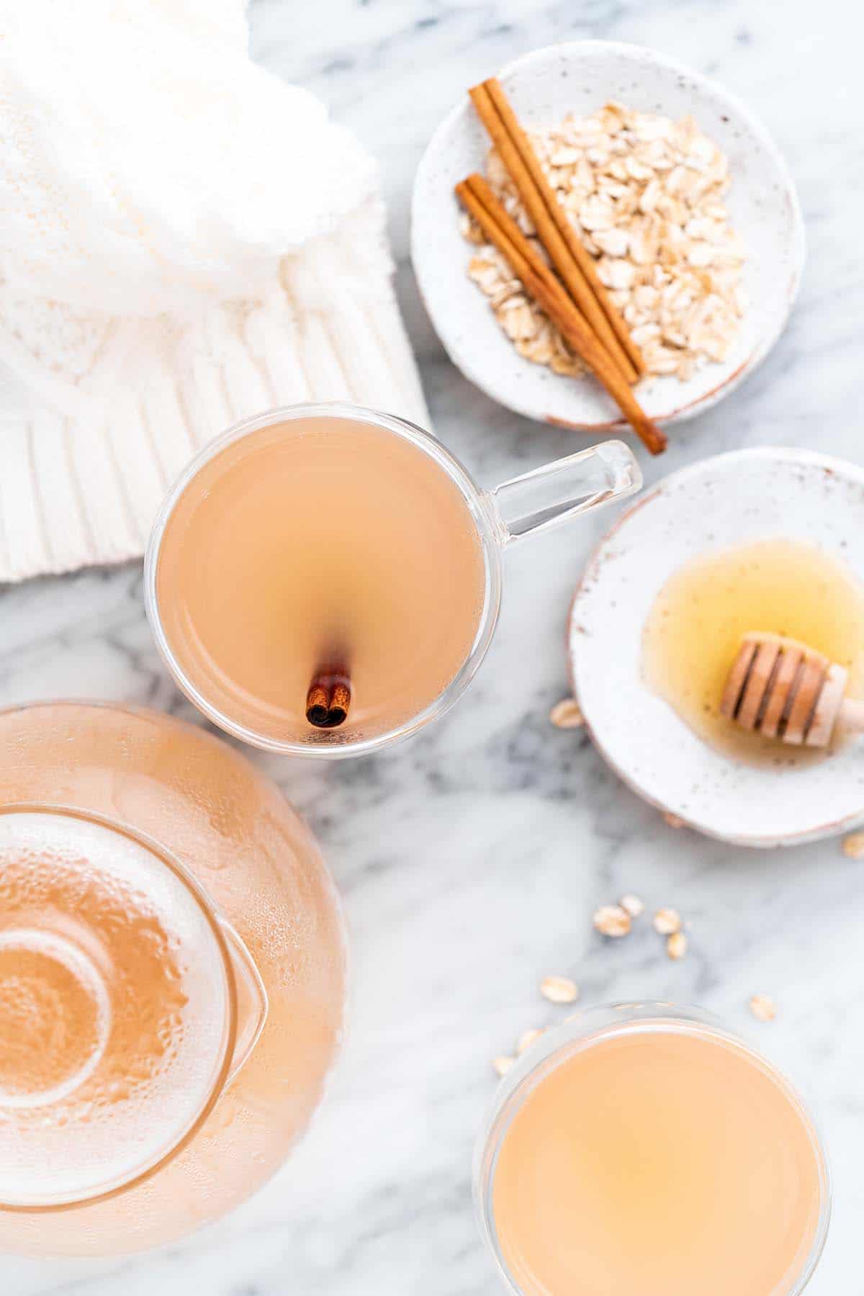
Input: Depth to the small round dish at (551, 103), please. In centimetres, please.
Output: The small round dish at (551, 103) sits about 47.0 centimetres away.
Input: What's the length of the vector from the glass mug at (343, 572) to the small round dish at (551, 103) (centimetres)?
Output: That's roughly 14.0 centimetres.
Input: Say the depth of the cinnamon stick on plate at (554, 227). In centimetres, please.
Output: Maybe 46.7 centimetres.
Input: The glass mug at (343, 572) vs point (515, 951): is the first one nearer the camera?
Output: Yep
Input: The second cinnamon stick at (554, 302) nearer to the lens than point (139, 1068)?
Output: Nope
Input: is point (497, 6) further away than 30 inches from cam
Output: Nope
